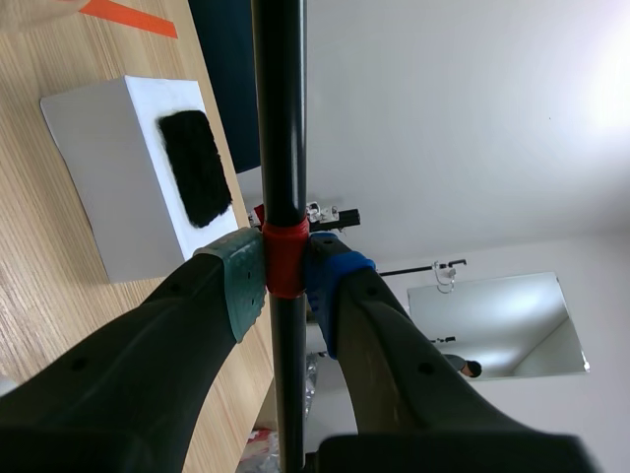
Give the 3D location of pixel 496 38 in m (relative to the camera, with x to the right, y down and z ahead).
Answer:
(0.614, -0.685, 1.335)

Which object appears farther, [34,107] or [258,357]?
[258,357]

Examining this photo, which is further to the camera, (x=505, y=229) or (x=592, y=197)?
(x=505, y=229)

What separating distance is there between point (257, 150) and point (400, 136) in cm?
117.8

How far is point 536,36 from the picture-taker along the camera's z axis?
133.0cm

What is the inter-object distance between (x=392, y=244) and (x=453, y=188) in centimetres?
62.9

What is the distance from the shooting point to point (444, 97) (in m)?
1.54

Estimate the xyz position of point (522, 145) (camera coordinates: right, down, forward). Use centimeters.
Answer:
(92.8, -41.1, 176.6)

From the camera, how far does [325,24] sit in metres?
1.28

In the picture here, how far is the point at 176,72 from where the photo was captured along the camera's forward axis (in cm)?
48.1

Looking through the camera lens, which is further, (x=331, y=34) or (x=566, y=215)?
(x=566, y=215)

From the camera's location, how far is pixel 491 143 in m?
1.76

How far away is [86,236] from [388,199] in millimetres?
1889

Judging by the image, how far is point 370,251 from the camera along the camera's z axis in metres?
2.59

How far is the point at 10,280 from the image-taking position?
0.814 feet

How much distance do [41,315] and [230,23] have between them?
0.54m

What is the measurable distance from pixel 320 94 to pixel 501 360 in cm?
190.9

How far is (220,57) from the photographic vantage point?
625mm

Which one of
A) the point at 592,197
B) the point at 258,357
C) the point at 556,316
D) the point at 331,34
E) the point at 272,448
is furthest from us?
the point at 556,316

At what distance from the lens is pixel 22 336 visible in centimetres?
24.9

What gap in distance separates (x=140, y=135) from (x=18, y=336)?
0.16 meters

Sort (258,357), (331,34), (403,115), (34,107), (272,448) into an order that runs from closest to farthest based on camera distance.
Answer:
1. (34,107)
2. (258,357)
3. (331,34)
4. (403,115)
5. (272,448)

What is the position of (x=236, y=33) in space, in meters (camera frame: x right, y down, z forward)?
(-0.138, -0.327, 0.623)
